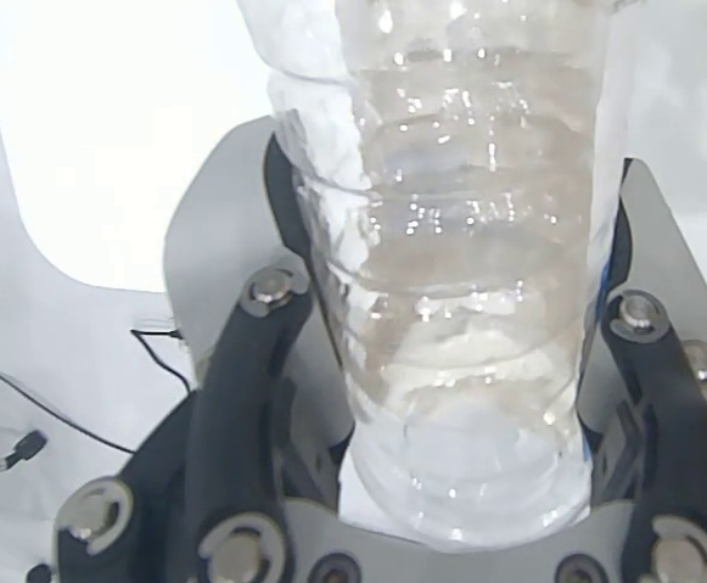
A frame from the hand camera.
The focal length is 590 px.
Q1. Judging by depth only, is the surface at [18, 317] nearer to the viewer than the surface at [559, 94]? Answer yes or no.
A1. no

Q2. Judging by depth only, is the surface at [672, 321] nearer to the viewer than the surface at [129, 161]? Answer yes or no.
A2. yes

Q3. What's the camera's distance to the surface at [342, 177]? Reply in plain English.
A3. 8.5 cm.

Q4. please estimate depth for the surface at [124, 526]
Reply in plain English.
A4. Maybe 7.9 cm.

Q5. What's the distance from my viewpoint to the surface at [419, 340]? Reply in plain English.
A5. Close to 9.9 cm.

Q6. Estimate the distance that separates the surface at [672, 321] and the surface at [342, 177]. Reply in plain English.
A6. It comes to 5.8 cm.

